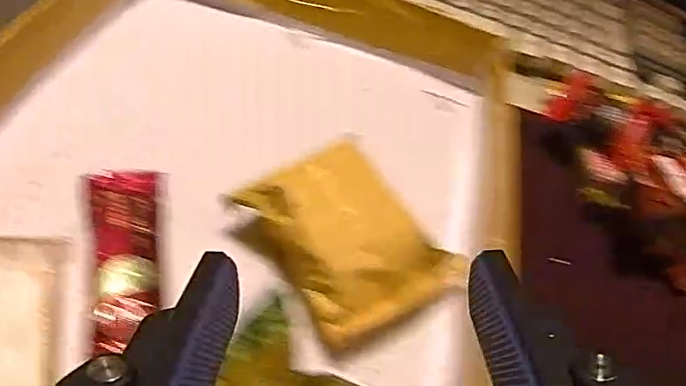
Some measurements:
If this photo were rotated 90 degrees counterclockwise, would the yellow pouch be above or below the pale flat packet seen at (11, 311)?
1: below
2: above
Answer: 2
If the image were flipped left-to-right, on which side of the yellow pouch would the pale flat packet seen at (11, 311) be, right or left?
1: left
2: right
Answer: 2
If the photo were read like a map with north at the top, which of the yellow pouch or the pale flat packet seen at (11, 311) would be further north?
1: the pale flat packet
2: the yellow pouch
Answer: 2
